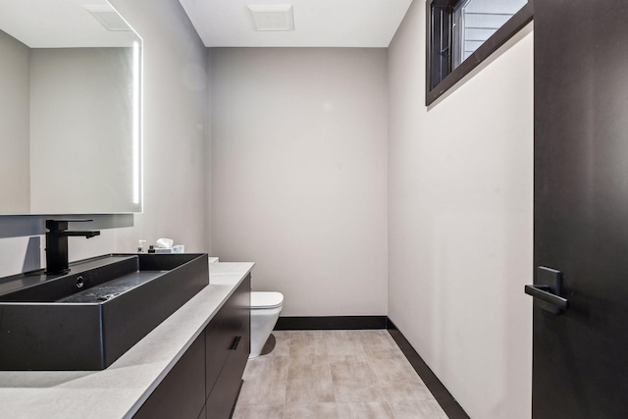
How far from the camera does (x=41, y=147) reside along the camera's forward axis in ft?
3.97

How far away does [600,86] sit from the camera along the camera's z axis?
0.76m

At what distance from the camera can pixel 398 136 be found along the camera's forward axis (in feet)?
9.66

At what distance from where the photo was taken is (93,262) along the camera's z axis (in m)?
1.48

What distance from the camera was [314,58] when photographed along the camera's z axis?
10.7 feet

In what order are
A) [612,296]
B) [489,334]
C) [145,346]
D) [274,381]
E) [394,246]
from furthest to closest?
[394,246], [274,381], [489,334], [145,346], [612,296]

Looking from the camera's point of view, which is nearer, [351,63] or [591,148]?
[591,148]

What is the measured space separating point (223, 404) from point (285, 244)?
1828mm

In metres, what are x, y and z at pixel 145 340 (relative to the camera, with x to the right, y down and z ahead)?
(-0.48, 0.38, 0.98)

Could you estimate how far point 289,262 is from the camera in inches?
129

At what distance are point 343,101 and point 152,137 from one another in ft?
6.05

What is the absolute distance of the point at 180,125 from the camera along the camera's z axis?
99.9 inches

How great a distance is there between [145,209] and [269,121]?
5.33 ft

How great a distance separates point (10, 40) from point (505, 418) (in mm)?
2216

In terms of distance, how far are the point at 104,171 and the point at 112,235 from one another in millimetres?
330

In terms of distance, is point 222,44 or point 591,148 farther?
point 222,44

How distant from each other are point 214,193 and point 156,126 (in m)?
1.19

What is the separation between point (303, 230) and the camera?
3.28 m

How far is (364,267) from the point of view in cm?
330

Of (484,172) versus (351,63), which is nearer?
(484,172)

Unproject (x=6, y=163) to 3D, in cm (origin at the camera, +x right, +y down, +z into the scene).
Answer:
(-96, -14, 107)

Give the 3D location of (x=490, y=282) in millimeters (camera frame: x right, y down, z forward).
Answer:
(774, 319, 1495)

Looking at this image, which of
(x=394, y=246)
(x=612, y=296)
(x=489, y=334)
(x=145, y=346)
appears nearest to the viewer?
(x=612, y=296)
